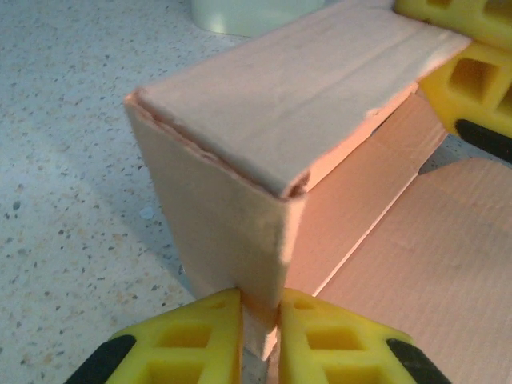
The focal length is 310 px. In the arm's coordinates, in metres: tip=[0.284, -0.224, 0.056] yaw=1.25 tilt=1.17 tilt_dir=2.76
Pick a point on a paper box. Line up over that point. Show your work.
Paper box: at (264, 129)
Spot straight below the gripper: (260, 305)
Gap right in the picture ≈ -0.007 m
Gap up in the picture ≈ 0.006 m
Picture right, in the arm's axes = (cos(yaw), sin(yaw)) = (cos(1.25), sin(1.25)) = (0.315, 0.949)
Picture up, in the arm's axes = (-sin(yaw), cos(yaw)) = (-0.949, 0.315)
Move = gap right * picture right + gap up * picture up = -0.007 * (0.315, 0.949) + 0.006 * (-0.949, 0.315) = (-0.008, -0.005) m
Target = tip + move = (0.284, -0.224) + (-0.008, -0.005) = (0.276, -0.229) m
Distance to move = sqrt((-0.008)^2 + (-0.005)^2) = 0.009 m
Lined up before the move (within 0.02 m)? 0.009 < 0.02, so yes
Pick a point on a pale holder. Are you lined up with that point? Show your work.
Pale holder: at (249, 12)
Spot straight below the gripper: (260, 305)
Gap right in the picture ≈ -0.009 m
Gap up in the picture ≈ 0.256 m
Picture right, in the arm's axes = (cos(yaw), sin(yaw)) = (cos(1.25), sin(1.25)) = (0.315, 0.949)
Picture up, in the arm's axes = (-sin(yaw), cos(yaw)) = (-0.949, 0.315)
Move = gap right * picture right + gap up * picture up = -0.009 * (0.315, 0.949) + 0.256 * (-0.949, 0.315) = (-0.246, 0.072) m
Target = tip + move = (0.284, -0.224) + (-0.246, 0.072) = (0.038, -0.152) m
Distance to move = sqrt((-0.246)^2 + 0.072^2) = 0.256 m
Lined up (within 0.02 m)? 0.256 >= 0.02, so no
